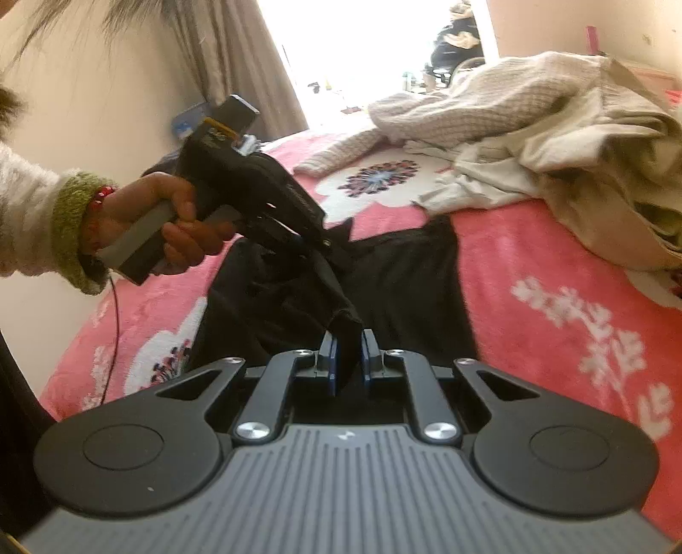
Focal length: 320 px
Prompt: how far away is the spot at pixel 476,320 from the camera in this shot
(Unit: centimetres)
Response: About 23.2 cm from the camera.

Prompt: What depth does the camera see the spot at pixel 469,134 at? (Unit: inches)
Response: The camera is 15.9 in from the spot at pixel 469,134.

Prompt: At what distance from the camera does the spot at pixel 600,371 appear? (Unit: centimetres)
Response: Roughly 15.8 cm from the viewpoint.

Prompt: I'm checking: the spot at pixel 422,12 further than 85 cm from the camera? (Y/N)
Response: Y

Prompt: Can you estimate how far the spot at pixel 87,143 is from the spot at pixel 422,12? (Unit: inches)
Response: I get 90.8 in.

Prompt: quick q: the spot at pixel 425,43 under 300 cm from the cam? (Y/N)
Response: Y

